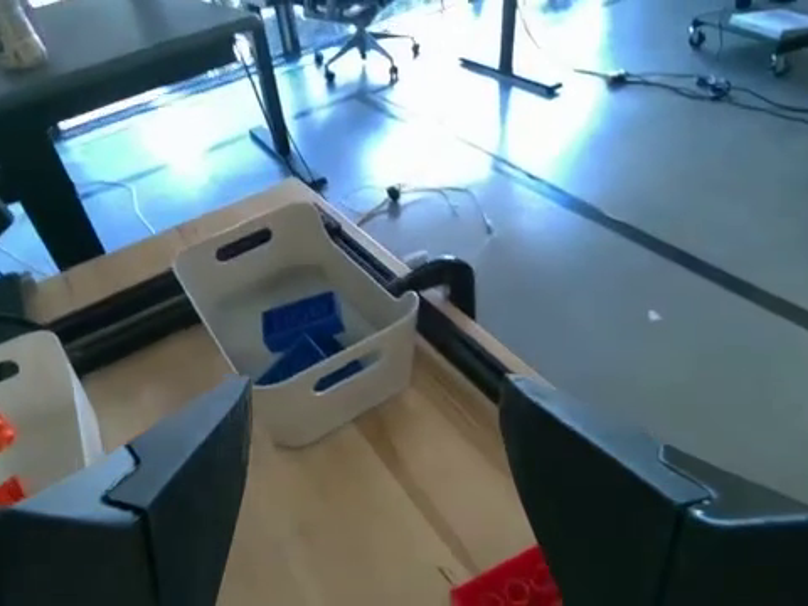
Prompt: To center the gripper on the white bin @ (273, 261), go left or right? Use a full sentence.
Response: Aligning the TCP with the white bin @ (273, 261) requires a shift to the left.

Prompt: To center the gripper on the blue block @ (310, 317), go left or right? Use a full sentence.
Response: Aligning the TCP with the blue block @ (310, 317) requires a shift to the left.

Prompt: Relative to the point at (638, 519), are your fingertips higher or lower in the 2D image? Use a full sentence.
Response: The fingertips are higher in the 2D image.

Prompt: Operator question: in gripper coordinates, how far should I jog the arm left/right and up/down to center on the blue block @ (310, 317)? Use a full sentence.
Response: Aligning the claw with the blue block @ (310, 317) in the gripper's frame takes 1.0 in to the left and 4.2 in down.

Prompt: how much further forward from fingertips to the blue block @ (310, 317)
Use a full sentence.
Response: Along the gripper's pointing direction, the blue block @ (310, 317) lies ahead of the fingertips by 12.1 in.

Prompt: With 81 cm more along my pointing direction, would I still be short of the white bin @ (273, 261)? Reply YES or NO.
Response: NO

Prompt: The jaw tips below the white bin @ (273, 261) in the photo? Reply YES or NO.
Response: YES.

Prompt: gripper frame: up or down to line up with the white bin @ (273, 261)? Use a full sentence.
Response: In the gripper's own frame, the vertical direction toward the white bin @ (273, 261) is down.

